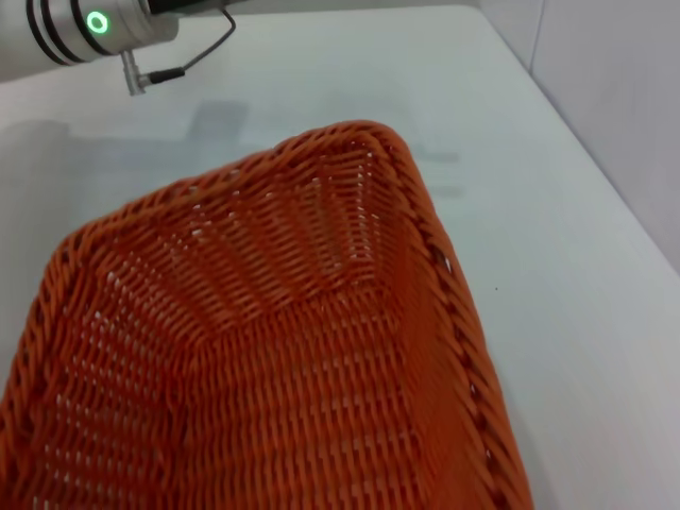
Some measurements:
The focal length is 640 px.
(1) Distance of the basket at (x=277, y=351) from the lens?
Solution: 37.8 centimetres
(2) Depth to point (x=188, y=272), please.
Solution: 36.7 centimetres
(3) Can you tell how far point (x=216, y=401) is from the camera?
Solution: 35.5 centimetres
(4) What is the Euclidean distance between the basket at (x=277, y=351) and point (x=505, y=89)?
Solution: 37.9 centimetres
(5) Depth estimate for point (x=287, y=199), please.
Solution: 36.2 centimetres
